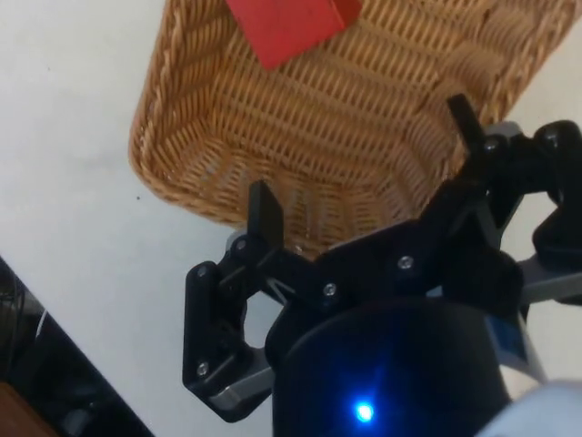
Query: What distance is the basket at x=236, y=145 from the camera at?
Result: Somewhere near 385 millimeters.
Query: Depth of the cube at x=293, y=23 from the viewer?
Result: About 267 millimeters from the camera.
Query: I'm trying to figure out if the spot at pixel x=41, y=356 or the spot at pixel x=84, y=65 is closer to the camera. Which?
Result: Closer: the spot at pixel x=84, y=65
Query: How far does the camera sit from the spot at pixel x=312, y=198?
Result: Approximately 384 millimeters.
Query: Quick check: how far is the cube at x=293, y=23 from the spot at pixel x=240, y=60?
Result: Somewhere around 92 millimeters.
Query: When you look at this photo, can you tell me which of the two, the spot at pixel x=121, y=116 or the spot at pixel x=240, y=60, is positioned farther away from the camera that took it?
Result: The spot at pixel x=121, y=116, I'd say.
